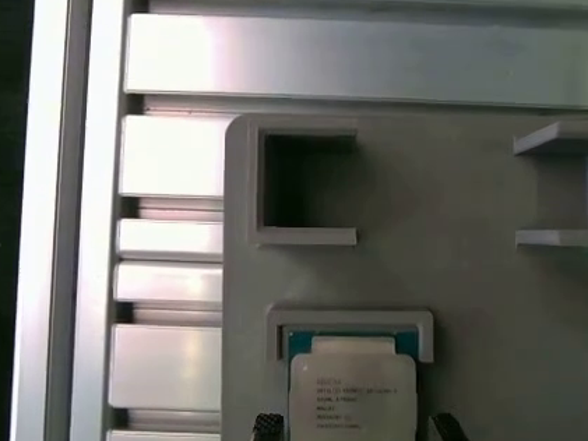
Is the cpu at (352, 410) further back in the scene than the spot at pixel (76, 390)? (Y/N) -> N.
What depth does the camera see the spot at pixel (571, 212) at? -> 19.7 centimeters.
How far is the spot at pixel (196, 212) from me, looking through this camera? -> 21.6 centimeters.
